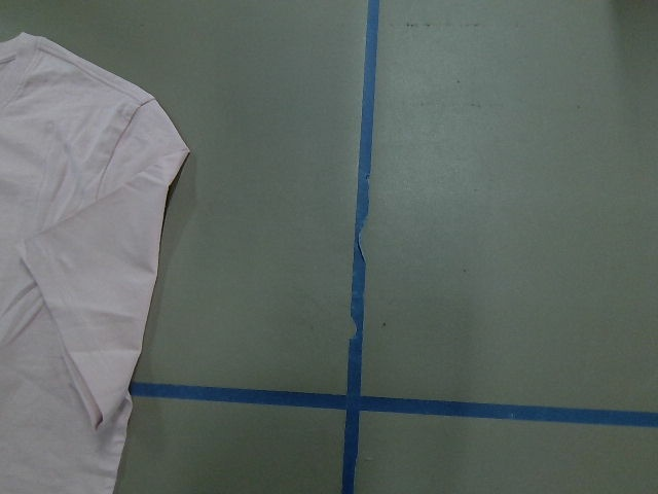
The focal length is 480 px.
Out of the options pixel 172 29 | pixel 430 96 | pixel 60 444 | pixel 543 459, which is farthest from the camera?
pixel 172 29

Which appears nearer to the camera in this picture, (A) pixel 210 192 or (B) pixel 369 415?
(B) pixel 369 415

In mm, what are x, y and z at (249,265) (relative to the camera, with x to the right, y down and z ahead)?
(-64, 15, 376)

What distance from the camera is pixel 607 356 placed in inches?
13.38

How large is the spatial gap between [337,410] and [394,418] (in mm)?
41

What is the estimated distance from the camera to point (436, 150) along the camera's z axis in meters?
0.39

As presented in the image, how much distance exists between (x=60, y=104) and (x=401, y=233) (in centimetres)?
32.6

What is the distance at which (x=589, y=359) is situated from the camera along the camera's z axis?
34.0 cm

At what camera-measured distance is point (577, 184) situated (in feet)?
1.23

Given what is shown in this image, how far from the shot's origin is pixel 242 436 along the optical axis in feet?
1.13

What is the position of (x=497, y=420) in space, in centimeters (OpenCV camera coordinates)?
(11.7, 12.3, 33.4)

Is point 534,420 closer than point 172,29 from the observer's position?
Yes

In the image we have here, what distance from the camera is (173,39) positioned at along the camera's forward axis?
1.435 feet

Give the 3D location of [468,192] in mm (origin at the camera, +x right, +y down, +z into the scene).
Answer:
(110, -42, 379)

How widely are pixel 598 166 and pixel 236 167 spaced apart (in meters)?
0.29

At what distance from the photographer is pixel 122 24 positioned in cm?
44.6

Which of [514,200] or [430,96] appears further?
[430,96]

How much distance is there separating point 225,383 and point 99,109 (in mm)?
266

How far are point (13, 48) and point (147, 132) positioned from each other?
168 millimetres

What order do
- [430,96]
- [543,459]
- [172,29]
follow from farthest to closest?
1. [172,29]
2. [430,96]
3. [543,459]

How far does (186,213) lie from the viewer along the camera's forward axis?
39.2cm

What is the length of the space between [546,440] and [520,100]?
26.5 centimetres

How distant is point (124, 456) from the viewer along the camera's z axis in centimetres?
34.6
